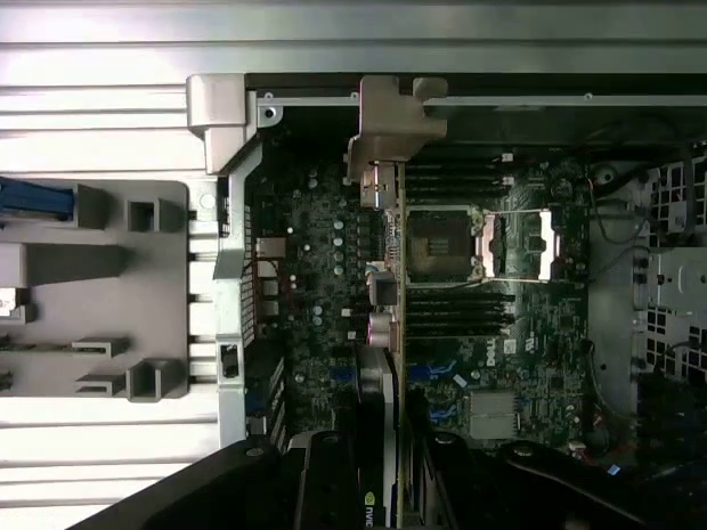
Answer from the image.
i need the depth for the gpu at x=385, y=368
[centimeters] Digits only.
14.7
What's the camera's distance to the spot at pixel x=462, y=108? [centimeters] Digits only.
28.0
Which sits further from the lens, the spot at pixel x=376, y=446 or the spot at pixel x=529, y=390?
spot at pixel x=529, y=390
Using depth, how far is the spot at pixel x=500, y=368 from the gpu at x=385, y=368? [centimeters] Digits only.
30.8
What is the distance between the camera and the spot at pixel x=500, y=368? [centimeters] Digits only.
42.0
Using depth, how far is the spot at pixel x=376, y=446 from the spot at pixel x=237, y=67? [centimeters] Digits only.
39.0
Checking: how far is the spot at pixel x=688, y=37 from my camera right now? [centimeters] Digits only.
42.2
